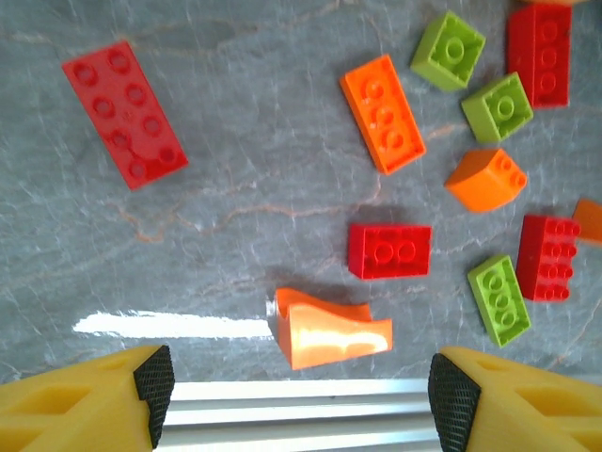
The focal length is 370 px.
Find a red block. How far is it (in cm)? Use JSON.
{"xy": [111, 87], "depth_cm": 17.3}
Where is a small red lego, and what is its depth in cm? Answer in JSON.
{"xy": [546, 250], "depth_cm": 26.6}
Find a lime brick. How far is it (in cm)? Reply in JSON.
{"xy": [494, 282], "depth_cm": 27.4}
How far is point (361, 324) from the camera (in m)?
0.214
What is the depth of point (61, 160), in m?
0.187
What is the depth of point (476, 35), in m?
0.221
